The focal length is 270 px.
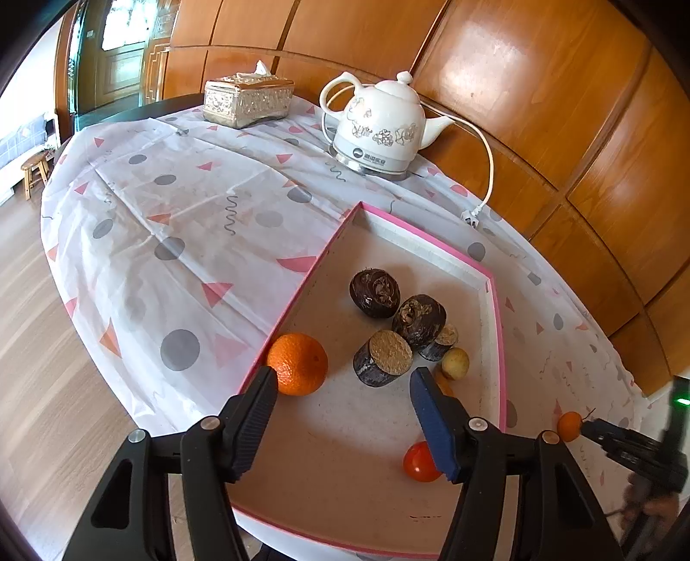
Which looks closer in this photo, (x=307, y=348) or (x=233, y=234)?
(x=307, y=348)

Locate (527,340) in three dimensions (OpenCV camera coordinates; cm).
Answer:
(25.1, 5.5, 29.4)

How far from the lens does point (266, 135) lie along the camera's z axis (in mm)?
392

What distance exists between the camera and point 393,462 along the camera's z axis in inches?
6.00

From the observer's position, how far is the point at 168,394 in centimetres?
14.0

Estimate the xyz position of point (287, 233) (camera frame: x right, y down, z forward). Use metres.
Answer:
(-0.056, -0.066, 0.257)

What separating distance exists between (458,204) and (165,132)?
1.877 ft

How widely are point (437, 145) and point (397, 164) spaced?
0.139 m

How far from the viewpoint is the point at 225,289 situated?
193mm

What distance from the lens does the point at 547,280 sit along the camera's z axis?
41.2 centimetres

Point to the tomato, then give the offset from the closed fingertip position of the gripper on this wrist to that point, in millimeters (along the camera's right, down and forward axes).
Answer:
(418,462), offset (48, 67, 7)

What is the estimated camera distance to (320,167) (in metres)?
0.357

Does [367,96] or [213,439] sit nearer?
[213,439]

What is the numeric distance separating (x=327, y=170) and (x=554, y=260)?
497mm

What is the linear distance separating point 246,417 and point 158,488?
0.131 ft

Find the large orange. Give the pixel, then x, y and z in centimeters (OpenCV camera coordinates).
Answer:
(298,364), at (-2.4, 3.5, 14.0)

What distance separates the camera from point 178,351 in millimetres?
153

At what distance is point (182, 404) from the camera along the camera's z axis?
0.452 ft

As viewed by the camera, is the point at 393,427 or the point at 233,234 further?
the point at 233,234
